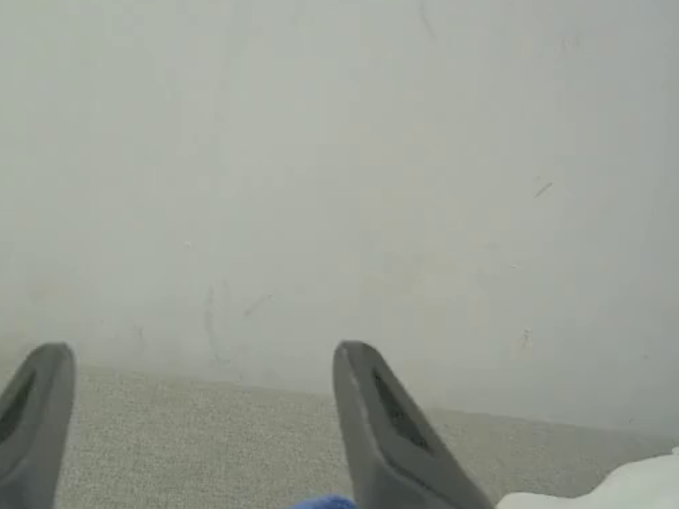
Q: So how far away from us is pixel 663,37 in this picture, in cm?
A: Somewhere near 51.0 centimeters.
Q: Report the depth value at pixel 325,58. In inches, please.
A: About 19.1 inches.
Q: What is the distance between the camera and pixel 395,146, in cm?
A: Maybe 51.2 centimeters.
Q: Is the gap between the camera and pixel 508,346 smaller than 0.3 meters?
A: No.
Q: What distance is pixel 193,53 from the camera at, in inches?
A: About 18.5 inches from the camera.
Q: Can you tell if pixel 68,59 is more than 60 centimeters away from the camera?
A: No.
